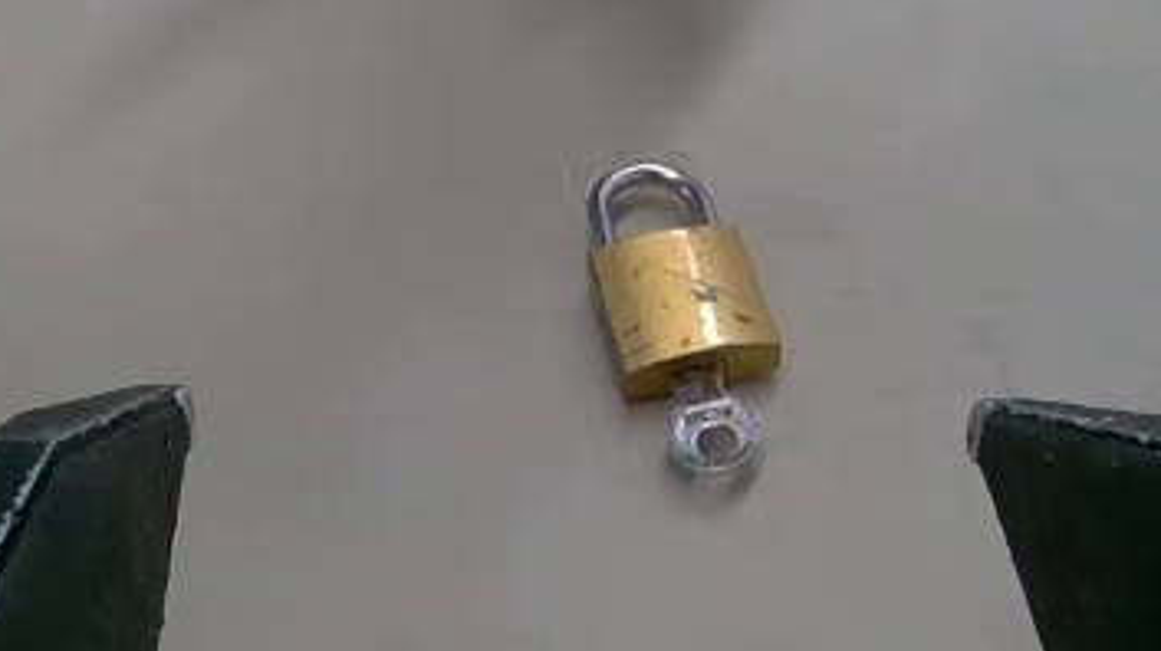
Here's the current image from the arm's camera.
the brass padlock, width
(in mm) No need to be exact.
about 22 mm

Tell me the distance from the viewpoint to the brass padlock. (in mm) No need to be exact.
about 180 mm

